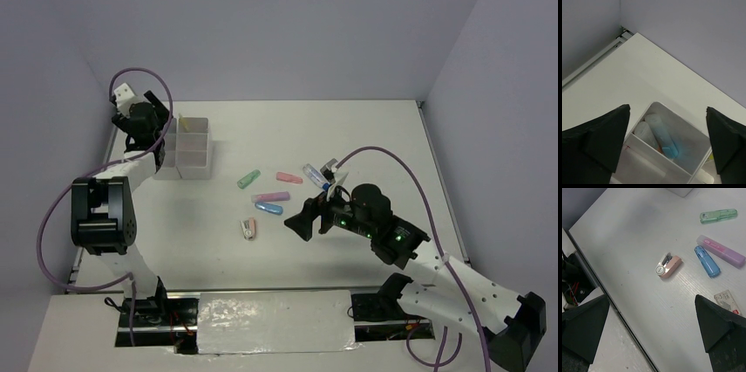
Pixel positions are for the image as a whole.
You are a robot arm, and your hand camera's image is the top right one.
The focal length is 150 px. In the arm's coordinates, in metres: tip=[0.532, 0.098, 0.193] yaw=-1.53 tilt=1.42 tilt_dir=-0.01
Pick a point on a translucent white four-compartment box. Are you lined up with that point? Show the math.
Translucent white four-compartment box: pixel (689, 134)
Spot straight below the gripper: (651, 128)
Offset right in the picture ≈ 0.049 m
Offset up in the picture ≈ -0.005 m
Picture right, in the arm's axes = (cos(yaw), sin(yaw)) = (cos(-1.53), sin(-1.53)) = (0.041, -0.999)
Picture up, in the arm's axes = (-sin(yaw), cos(yaw)) = (0.999, 0.041)
Move = offset right * picture right + offset up * picture up = 0.049 * (0.041, -0.999) + (-0.005) * (0.999, 0.041) = (-0.003, -0.049) m
Goal = tip + move = (0.532, 0.098) + (-0.003, -0.049) = (0.529, 0.049) m
Length of the move = sqrt((-0.003)^2 + (-0.049)^2) = 0.049 m
Lined up (within 0.02 m)? 0.049 >= 0.02, so no
